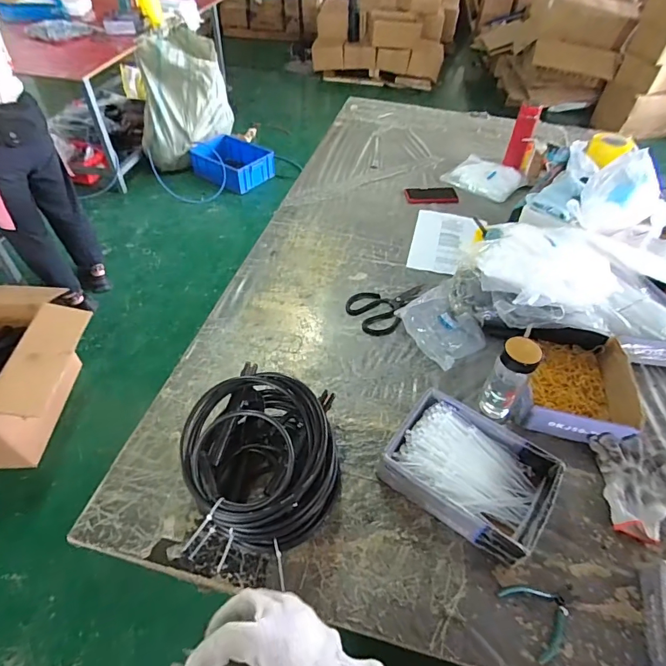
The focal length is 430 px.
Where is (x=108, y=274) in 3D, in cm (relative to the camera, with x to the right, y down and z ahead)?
(-113.1, -29.5, 218.0)

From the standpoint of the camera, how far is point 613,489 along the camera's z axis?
0.724m

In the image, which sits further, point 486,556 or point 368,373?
point 368,373

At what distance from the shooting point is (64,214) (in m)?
1.865

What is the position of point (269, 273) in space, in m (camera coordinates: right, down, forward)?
(-0.166, -0.155, 1.124)

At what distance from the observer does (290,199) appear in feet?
4.448

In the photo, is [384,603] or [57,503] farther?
[57,503]

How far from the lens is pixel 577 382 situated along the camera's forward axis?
2.916ft

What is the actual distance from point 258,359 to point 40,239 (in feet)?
4.545

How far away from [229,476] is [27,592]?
0.994 meters

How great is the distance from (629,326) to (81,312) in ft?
5.563

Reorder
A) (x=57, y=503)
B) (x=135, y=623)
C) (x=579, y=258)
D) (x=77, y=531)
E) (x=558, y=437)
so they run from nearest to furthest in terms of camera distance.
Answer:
(x=77, y=531), (x=558, y=437), (x=579, y=258), (x=135, y=623), (x=57, y=503)

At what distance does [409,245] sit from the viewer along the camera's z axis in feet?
4.024

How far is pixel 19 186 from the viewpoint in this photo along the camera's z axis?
160.1 centimetres

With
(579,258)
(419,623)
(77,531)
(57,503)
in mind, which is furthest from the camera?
(57,503)

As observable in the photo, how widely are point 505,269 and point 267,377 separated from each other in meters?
0.597

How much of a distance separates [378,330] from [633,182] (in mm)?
683

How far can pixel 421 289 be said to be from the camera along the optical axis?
1.087 m

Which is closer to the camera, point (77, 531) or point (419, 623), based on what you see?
point (419, 623)

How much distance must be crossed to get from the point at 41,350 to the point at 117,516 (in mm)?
1025

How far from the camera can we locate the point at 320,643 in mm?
341

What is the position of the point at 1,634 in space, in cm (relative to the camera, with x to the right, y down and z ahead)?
(-90.8, 82.7, 118.5)

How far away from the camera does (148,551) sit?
660 millimetres
